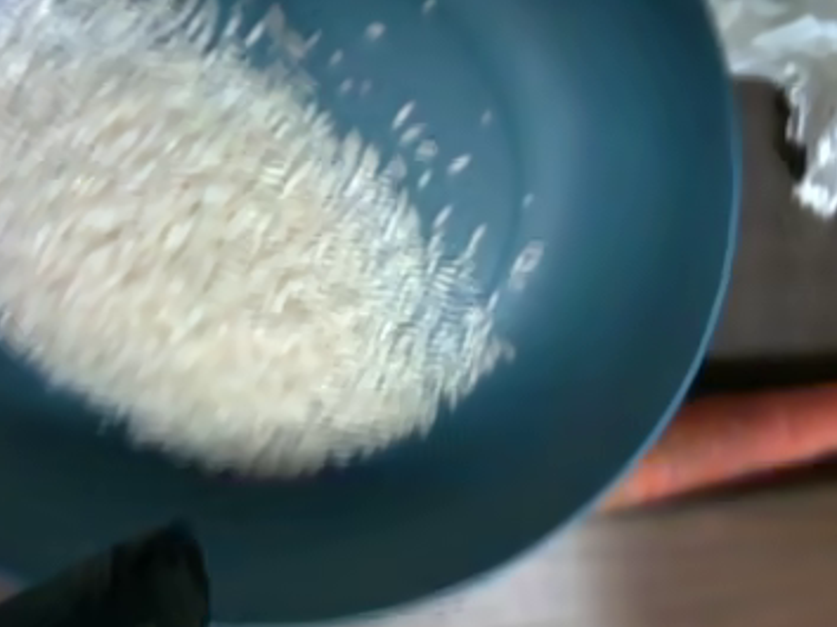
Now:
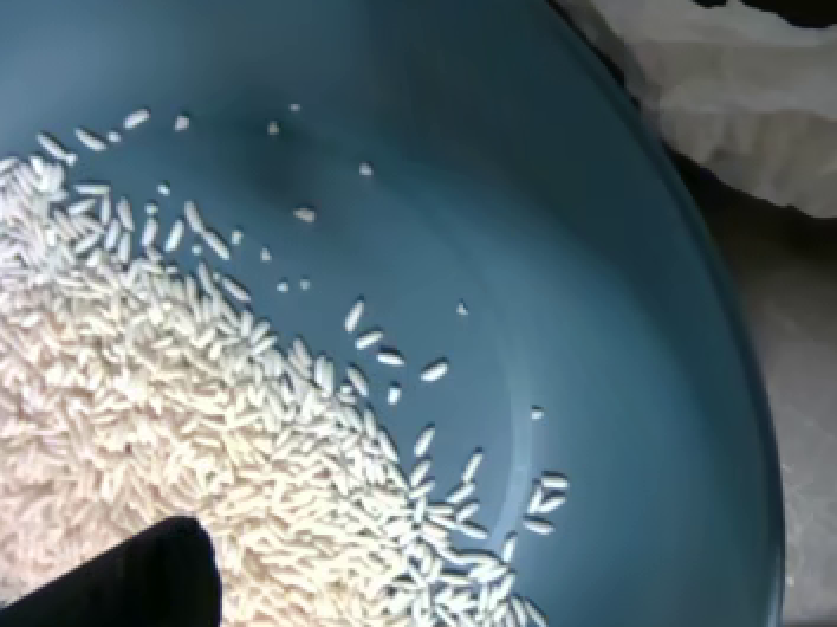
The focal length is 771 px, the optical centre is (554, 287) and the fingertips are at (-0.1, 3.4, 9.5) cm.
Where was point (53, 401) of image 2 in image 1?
[124, 162]
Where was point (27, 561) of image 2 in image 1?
[73, 306]
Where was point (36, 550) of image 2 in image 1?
[87, 295]
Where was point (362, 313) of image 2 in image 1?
[409, 113]
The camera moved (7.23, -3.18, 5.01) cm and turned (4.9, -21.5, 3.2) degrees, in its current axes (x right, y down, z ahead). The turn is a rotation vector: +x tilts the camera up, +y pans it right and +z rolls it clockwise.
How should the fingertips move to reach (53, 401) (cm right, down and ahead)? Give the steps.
Match in image 1: (124, 162)
Lens distortion: small
Corrected for the turn = (124, 162) rotated by (-4.9, 21.5, -3.2) degrees = (449, 254)
Shift in x = 449 - 53 = 396 px
Pixels from centre = 449 - 554 = -105 px
Depth = (focal length * move right - pixels from centre * move ahead) / shift = (771 * 7.23 - (-105) * 5.01) / 396 = (5574.33 - (-526.05)) / 396 = 6100.38 / 396 = 15.4 cm
Right of the camera = (x - centre x) * depth / focal length = (53 - 554) * 15.4 / 771 = -10.0 cm
Down from the camera = (y - centre y) * depth / focal length = (401 - 287) * 15.4 / 771 = 2.3 cm
From the fingertips = (right, down, depth) - fingertips = (-10.0, 2.3, 15.4) - (-0.1, 3.4, 9.5) = (-9.9, -1.1, 5.9) cm
Between the fingers? no
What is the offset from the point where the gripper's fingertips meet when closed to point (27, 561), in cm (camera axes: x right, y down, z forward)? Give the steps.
Match in image 1: (73, 306)
Lens distortion: small
Corrected for the turn = (73, 306) rotated by (-4.9, 21.5, -3.2) degrees = (413, 382)
Shift in x = 413 - 27 = 386 px
Pixels from centre = 413 - 554 = -141 px
Depth = (focal length * move right - pixels from centre * move ahead) / shift = (771 * 7.23 - (-141) * 5.01) / 386 = (5574.33 - (-706.41)) / 386 = 6280.74 / 386 = 16.3 cm
Right of the camera ~ -11.3 cm
Down from the camera ~ 5.9 cm
From the fingertips = (right, down, depth) - fingertips = (-11.3, 5.9, 16.3) - (-0.1, 3.4, 9.5) = (-11.2, 2.5, 6.8) cm
Between the fingers? no
